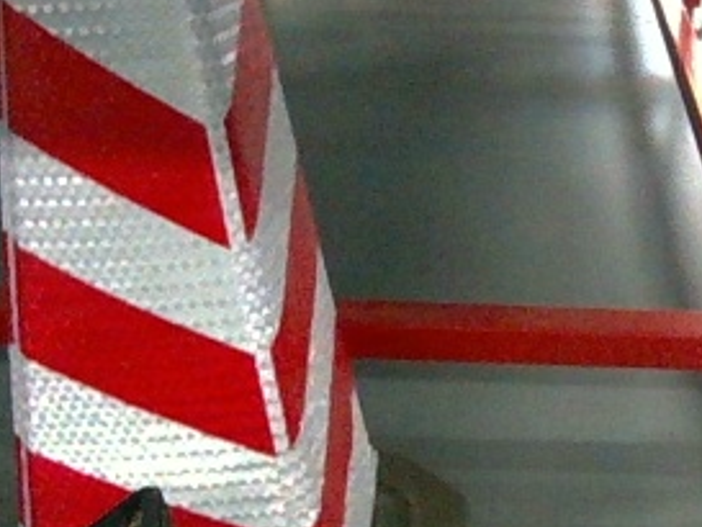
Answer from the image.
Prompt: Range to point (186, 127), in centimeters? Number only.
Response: 55.4

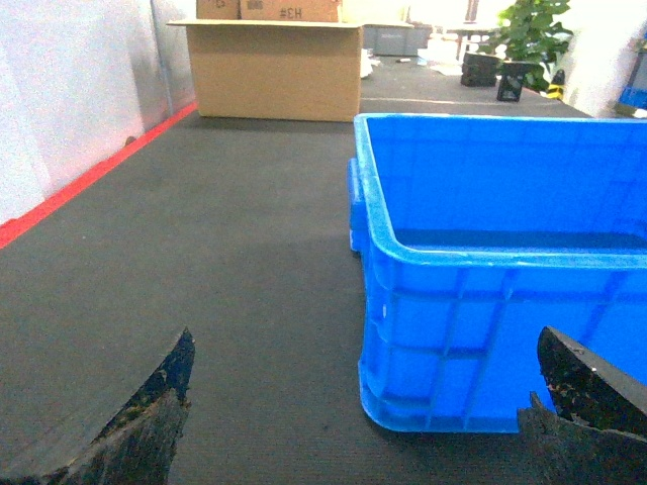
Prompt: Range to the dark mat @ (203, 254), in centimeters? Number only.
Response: 56.4

